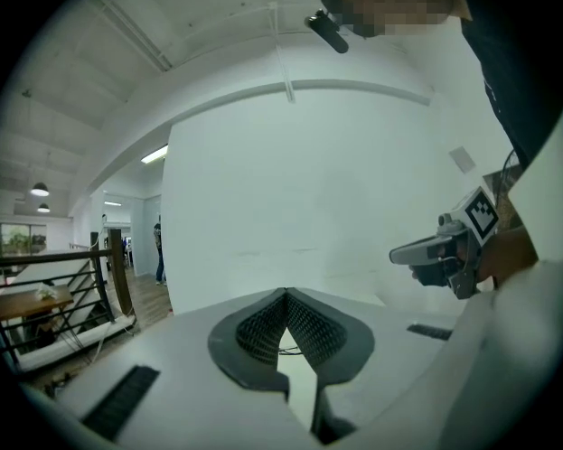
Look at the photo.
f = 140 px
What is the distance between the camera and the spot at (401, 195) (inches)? 24.9
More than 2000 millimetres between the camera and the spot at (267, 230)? no
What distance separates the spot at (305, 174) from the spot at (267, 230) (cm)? 37.1
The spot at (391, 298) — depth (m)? 0.613
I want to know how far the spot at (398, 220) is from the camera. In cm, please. 63.4
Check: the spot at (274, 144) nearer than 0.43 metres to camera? no
